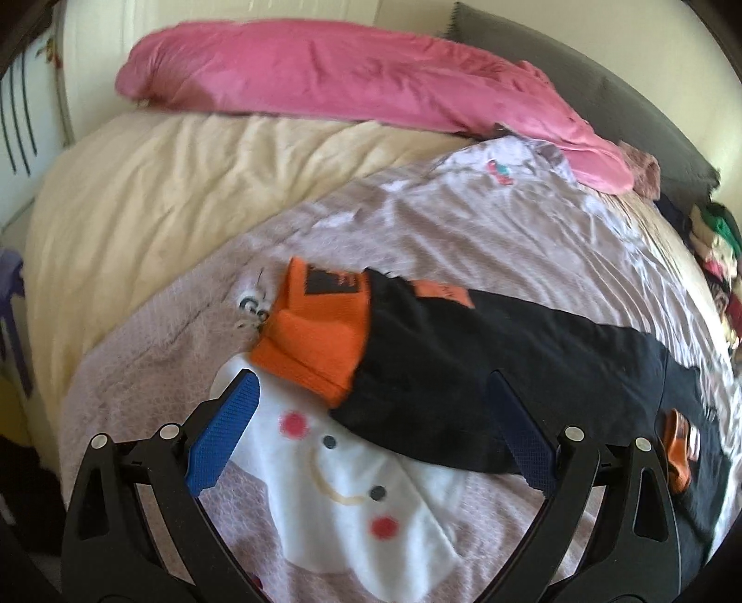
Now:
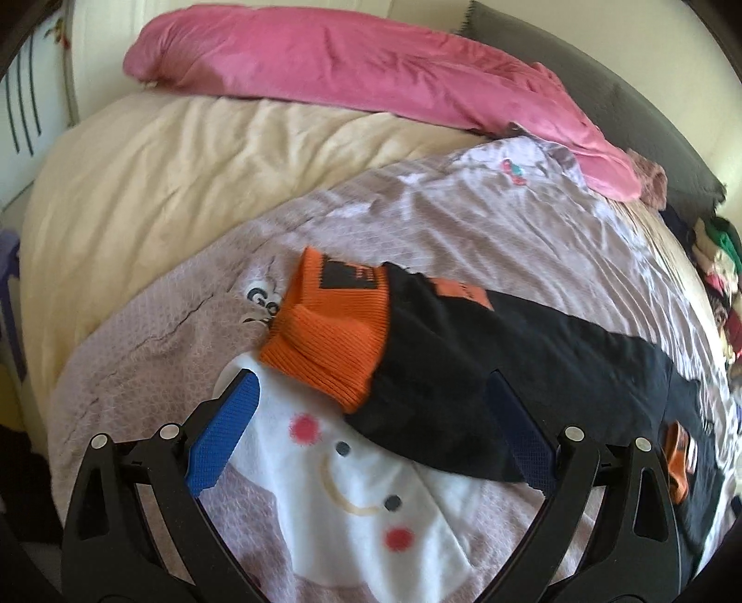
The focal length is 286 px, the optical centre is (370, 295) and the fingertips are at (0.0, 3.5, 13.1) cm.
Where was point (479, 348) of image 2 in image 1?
[460, 347]
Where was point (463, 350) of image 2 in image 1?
[444, 349]
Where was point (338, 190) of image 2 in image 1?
[324, 202]
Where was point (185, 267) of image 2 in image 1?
[182, 282]
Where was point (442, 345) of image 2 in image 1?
[422, 344]
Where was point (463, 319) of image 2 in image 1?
[443, 319]
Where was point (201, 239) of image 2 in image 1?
[196, 255]
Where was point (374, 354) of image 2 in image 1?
[355, 354]
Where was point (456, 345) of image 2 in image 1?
[436, 344]
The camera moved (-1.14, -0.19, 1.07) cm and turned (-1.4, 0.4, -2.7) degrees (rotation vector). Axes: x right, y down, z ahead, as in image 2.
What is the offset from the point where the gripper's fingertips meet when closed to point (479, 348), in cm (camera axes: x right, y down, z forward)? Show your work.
Same point in image 1: (460, 347)
Lens distortion: too large to triangulate
Depth by eye ≈ 14.7 cm
Right of the camera ≈ 6.0 cm
Down from the camera ≈ 2.9 cm
From the fingertips = (right, down, depth) − fingertips = (6.0, 2.9, 14.7) − (0.0, 3.5, 13.1) = (6.0, -0.6, 1.6) cm
Between the fingers? no
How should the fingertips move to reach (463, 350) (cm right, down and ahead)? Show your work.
Same point in image 1: (444, 349)
Lens distortion: too large to triangulate
Depth by eye ≈ 14.4 cm
Right of the camera ≈ 5.0 cm
Down from the camera ≈ 2.9 cm
From the fingertips = (right, down, depth) − fingertips = (5.0, 2.9, 14.4) − (0.0, 3.5, 13.1) = (5.0, -0.6, 1.3) cm
Between the fingers? maybe
